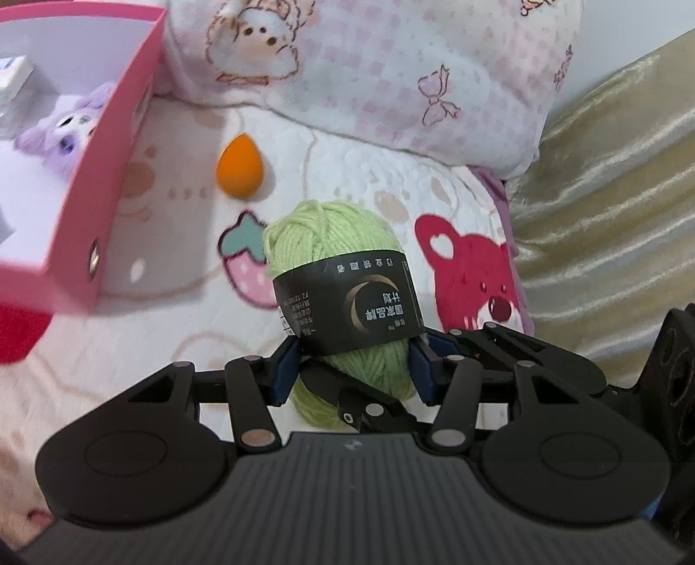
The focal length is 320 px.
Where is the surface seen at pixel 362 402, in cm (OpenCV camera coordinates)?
(0.4, 5.1, 11.7)

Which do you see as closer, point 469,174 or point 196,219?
point 196,219

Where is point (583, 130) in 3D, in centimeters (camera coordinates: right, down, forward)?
(53.6, -32.3, 55.4)

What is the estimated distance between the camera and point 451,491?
4.5 centimetres

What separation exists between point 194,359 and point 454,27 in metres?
0.385

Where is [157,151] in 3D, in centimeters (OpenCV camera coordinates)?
(-15.7, -9.6, 21.6)

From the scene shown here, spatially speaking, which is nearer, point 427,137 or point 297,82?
point 297,82

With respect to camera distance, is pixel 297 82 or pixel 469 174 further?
pixel 469 174

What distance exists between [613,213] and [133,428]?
802 millimetres

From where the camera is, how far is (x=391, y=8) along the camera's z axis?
0.232m

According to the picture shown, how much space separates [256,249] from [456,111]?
269 mm

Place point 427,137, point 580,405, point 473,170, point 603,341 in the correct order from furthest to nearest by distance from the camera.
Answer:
1. point 603,341
2. point 473,170
3. point 427,137
4. point 580,405

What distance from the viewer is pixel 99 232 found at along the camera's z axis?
15.0 cm

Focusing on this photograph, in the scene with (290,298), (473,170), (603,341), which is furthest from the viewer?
(603,341)

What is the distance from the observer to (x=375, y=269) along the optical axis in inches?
5.23

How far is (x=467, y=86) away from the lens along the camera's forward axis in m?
0.307

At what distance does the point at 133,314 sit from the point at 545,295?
715mm

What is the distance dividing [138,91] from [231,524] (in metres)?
0.234

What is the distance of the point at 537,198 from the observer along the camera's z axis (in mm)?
686

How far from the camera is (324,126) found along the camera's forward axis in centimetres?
30.5

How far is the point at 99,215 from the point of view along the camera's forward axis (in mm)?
143

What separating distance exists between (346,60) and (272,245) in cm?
21.7

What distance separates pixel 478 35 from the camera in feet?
0.878
